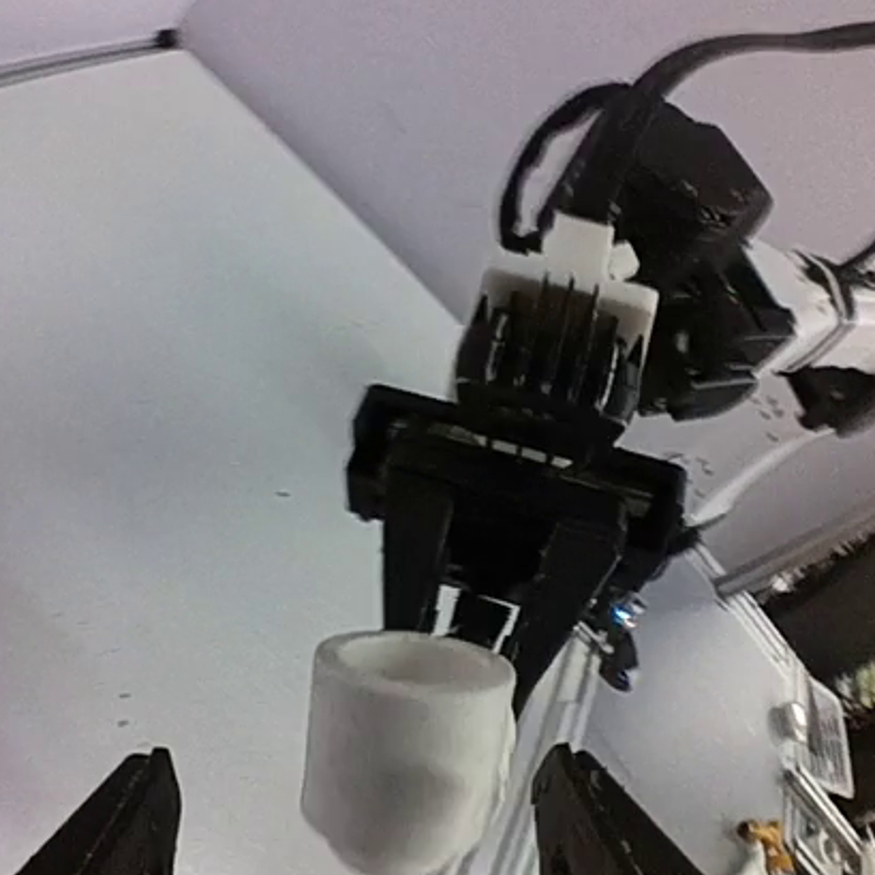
Query: To point the jaws dead-on at the white fitting seen at (411, 717), how much should they move horizontally and vertically in the gripper's own frame?
Result: Right 0.6 centimeters, up 0.2 centimeters
Query: Looking at this photo, what's the depth of the white fitting seen at (411, 717)?
Result: About 10.3 centimeters
